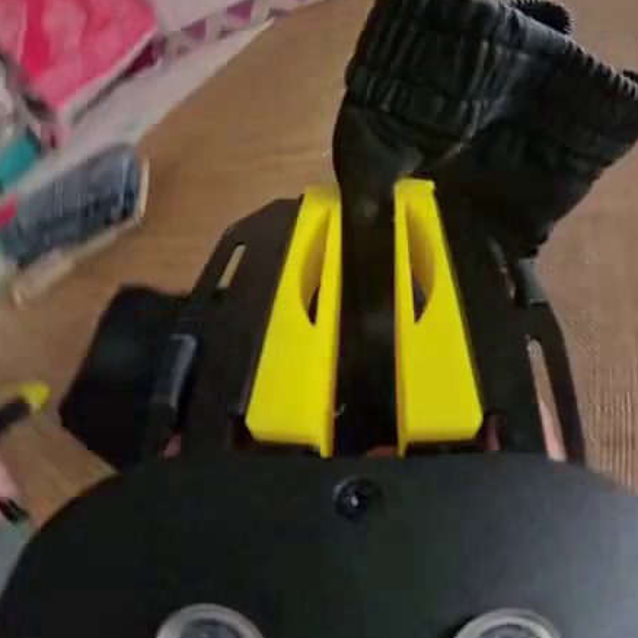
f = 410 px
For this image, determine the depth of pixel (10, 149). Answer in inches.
approximately 87.6in
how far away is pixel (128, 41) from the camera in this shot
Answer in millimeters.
approximately 2281mm
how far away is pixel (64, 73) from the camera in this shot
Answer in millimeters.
approximately 2062mm
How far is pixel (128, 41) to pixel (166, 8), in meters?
approximately 0.363m
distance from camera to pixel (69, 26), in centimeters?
approximately 198.1cm
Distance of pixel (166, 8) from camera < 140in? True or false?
true
